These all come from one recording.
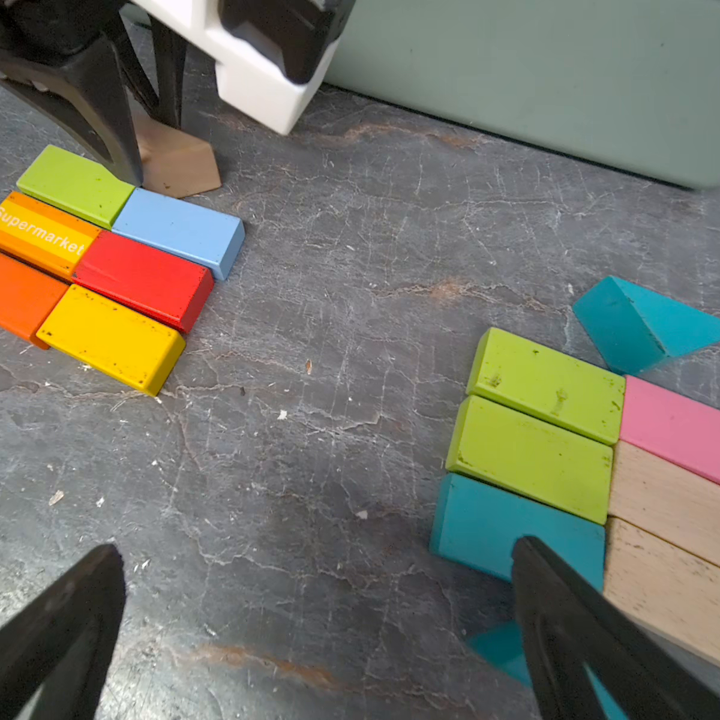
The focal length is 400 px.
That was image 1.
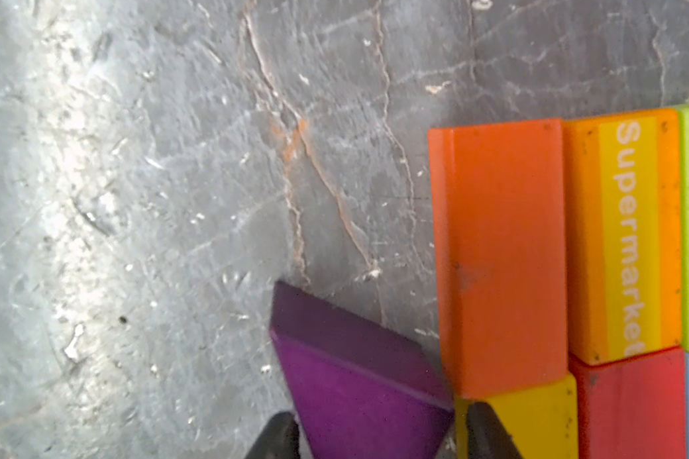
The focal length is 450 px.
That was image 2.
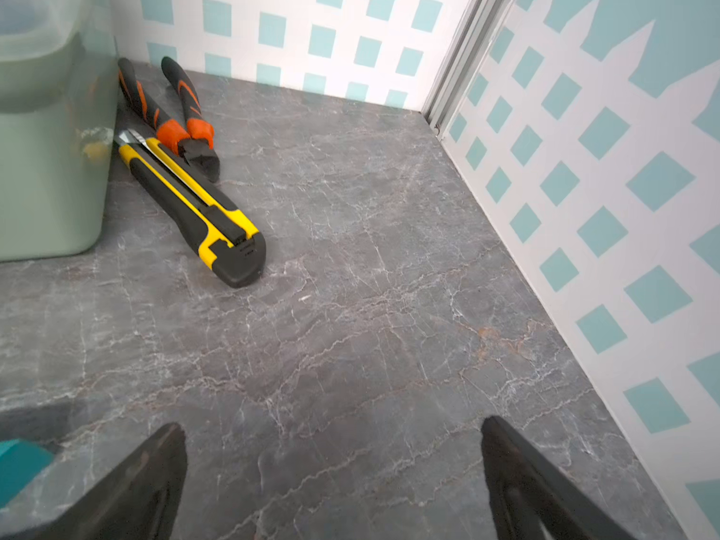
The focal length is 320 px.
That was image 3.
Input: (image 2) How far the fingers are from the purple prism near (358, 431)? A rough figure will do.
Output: 13 mm
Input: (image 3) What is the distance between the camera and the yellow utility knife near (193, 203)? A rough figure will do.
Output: 209 mm
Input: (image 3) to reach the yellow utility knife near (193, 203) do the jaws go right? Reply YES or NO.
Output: NO
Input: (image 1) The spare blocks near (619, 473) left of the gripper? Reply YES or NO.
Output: NO
